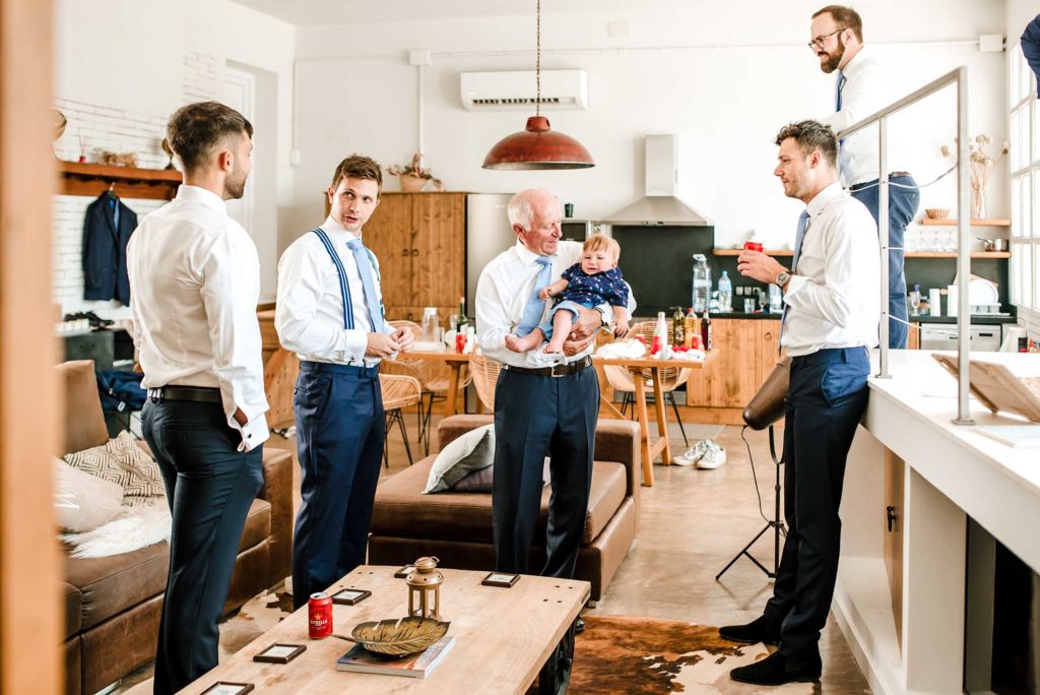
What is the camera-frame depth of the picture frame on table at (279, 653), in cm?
241.6
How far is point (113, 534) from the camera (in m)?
3.416
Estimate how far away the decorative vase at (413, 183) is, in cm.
990.6
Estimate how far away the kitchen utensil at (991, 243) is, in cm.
869.5
